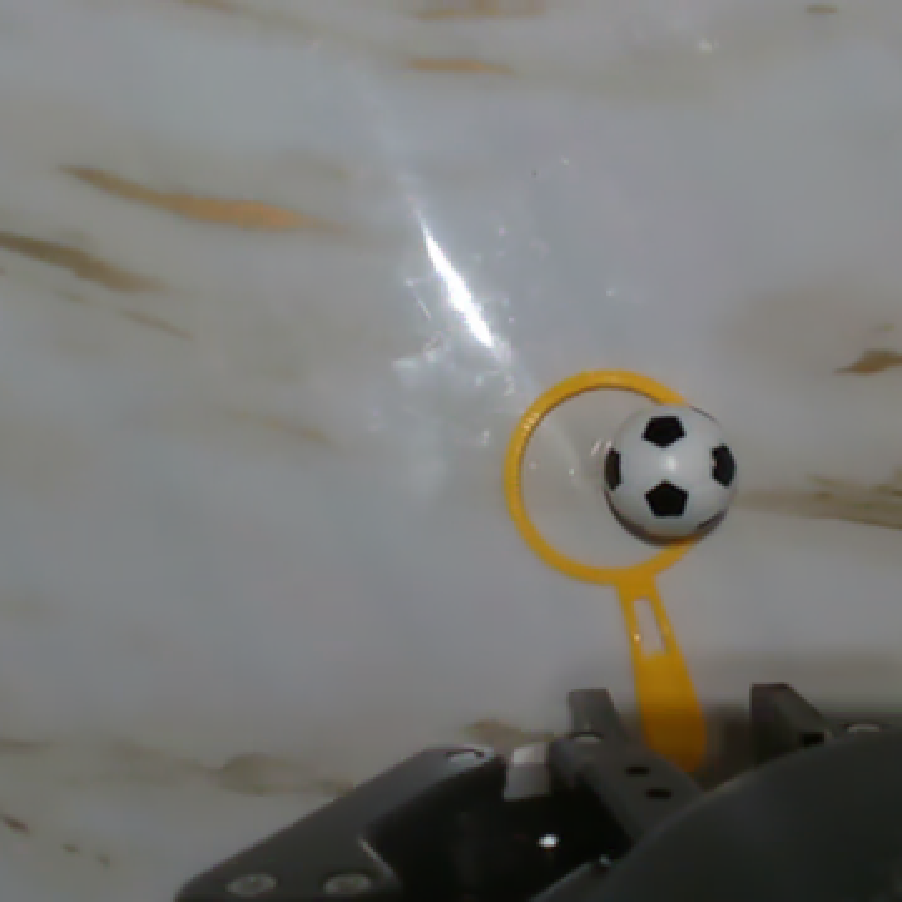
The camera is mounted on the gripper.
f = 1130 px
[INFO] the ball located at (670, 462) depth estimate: 28.8 centimeters
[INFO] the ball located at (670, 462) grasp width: 3.3 centimeters
